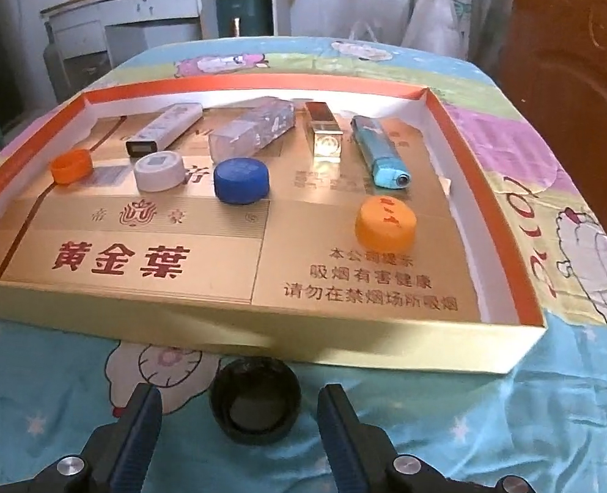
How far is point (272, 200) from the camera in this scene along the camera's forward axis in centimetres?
19.9

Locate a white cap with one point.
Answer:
(159, 171)

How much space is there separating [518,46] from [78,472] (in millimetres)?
1069

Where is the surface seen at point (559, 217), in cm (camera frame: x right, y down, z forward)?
(18.0, -2.6, 22.0)

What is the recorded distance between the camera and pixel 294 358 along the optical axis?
0.134 metres

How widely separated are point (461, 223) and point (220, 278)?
0.434 feet

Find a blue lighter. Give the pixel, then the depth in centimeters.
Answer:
(381, 159), 21.3 centimeters

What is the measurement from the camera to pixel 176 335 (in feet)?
0.425

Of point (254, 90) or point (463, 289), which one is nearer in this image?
point (463, 289)

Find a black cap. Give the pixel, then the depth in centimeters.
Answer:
(255, 406), 11.8 centimeters

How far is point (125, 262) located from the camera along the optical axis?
16.8 centimetres

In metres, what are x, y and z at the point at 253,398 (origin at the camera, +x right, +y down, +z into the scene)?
(-0.016, 0.051, 0.120)

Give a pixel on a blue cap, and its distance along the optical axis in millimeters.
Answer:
[241, 179], 189 millimeters

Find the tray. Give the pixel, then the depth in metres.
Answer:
(310,346), 0.126 metres

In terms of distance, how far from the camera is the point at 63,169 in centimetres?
20.5

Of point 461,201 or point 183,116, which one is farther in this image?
point 183,116

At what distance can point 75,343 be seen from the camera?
0.444ft

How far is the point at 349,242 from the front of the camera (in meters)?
0.181

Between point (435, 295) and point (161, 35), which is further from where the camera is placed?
point (161, 35)

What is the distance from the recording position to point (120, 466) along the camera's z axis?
0.218 feet

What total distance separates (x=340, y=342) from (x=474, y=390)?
0.195 feet

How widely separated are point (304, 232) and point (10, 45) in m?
2.978
